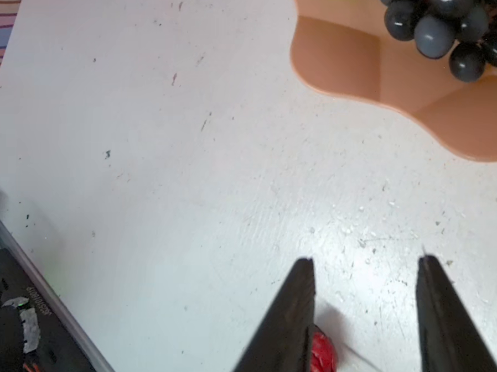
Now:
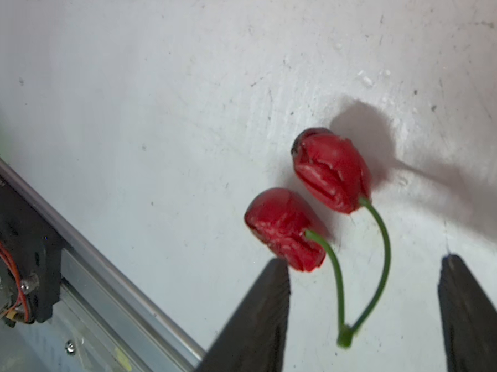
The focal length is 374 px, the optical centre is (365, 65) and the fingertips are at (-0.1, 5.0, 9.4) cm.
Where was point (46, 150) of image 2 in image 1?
[99, 292]
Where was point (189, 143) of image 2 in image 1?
[221, 312]
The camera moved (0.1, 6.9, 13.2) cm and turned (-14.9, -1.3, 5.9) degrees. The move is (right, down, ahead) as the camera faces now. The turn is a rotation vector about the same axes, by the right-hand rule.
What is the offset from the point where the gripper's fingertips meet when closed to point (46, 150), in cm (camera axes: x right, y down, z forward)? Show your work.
Match in image 1: (99, 292)
Lens distortion: small
Corrected for the turn = (99, 292) rotated by (14.9, 1.3, -5.9) degrees = (158, 194)
Shift in x = 158 - 46 = 112 px
Pixels from centre = 158 - 365 = -207 px
Depth = (focal length * move right - pixels from centre * move ahead) / shift = (374 * 0.1 - (-207) * 13.2) / 112 = (37.4 - (-2732.4)) / 112 = 2769.8 / 112 = 24.7 cm
Right of the camera: about -21.1 cm
Down from the camera: about 5.3 cm
Offset = (right, down, depth) - fingertips = (-21.1, 5.3, 24.7) - (-0.1, 5.0, 9.4) = (-21.0, 0.3, 15.3) cm
Would the fingertips close on that exact spot? no
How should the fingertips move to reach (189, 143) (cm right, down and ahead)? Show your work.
Match in image 1: (221, 312)
Lens distortion: small
Corrected for the turn = (221, 312) rotated by (14.9, 1.3, -5.9) degrees = (266, 200)
Shift in x = 266 - 189 = 77 px
Pixels from centre = 266 - 365 = -99 px
Depth = (focal length * move right - pixels from centre * move ahead) / shift = (374 * 0.1 - (-99) * 13.2) / 77 = (37.4 - (-1306.8)) / 77 = 1344.2 / 77 = 17.5 cm
Right of the camera: about -8.2 cm
Down from the camera: about 3.4 cm
Offset = (right, down, depth) - fingertips = (-8.2, 3.4, 17.5) - (-0.1, 5.0, 9.4) = (-8.1, -1.6, 8.1) cm
Would the fingertips close on that exact spot? no
